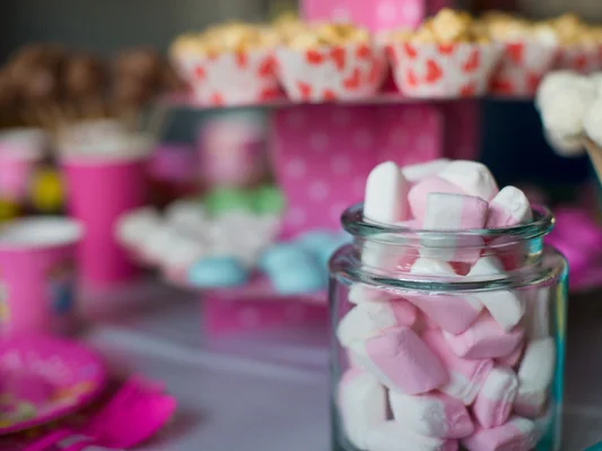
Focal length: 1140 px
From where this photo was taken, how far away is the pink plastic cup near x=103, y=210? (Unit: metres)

0.800m.

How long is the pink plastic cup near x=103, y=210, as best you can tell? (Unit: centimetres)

9.3cm.

